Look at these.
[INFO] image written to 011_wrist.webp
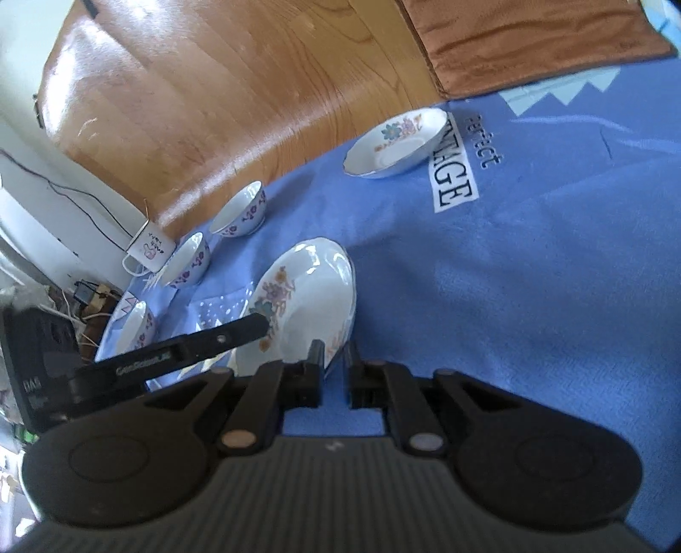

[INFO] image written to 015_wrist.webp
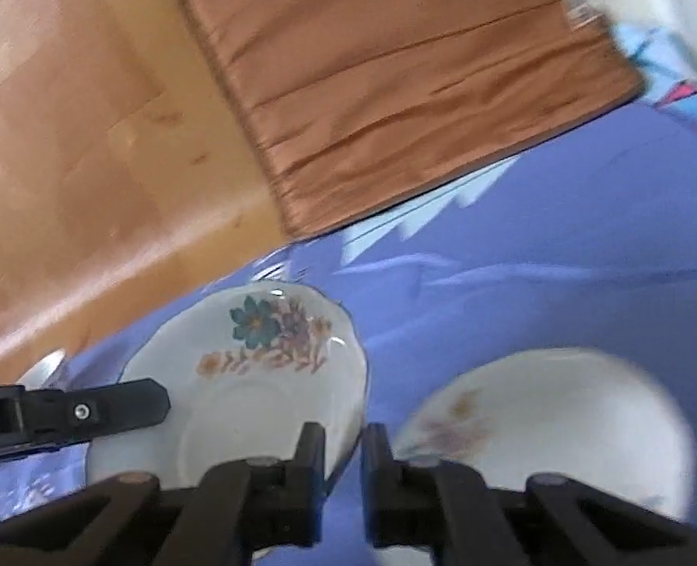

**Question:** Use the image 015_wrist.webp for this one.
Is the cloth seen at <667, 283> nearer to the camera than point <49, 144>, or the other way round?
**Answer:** The cloth seen at <667, 283>

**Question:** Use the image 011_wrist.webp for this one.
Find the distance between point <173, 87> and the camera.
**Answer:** About 428 millimeters

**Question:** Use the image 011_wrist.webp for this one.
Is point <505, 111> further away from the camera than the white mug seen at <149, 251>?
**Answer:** No

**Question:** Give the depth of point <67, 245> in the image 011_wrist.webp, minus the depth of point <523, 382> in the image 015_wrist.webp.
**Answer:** 419 millimeters

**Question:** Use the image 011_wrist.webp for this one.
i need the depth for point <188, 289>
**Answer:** About 414 millimeters

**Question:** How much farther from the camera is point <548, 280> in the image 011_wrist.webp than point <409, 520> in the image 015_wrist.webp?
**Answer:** 44 millimeters

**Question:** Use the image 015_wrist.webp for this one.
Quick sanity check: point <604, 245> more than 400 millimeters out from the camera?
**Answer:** No

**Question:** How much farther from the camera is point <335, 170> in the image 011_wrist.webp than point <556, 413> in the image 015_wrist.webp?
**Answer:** 174 millimeters

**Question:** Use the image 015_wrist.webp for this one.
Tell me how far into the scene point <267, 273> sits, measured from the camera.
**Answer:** About 520 millimeters

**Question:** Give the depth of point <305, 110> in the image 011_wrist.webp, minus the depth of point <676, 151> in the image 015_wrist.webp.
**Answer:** 114 millimeters

